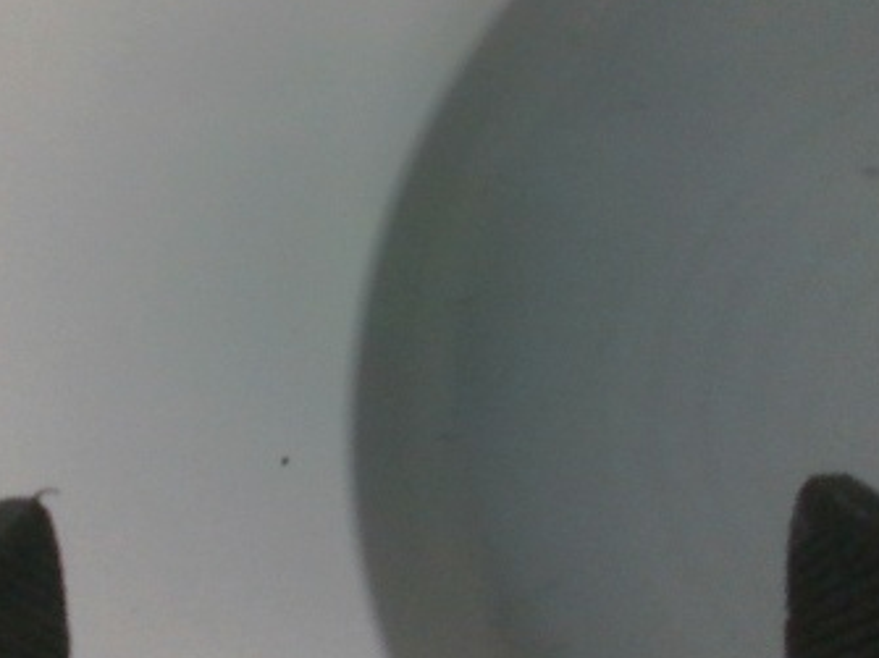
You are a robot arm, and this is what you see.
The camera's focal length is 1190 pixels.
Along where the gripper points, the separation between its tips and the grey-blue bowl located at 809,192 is six centimetres.
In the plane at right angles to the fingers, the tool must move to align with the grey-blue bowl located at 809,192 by five centimetres right and two centimetres up.
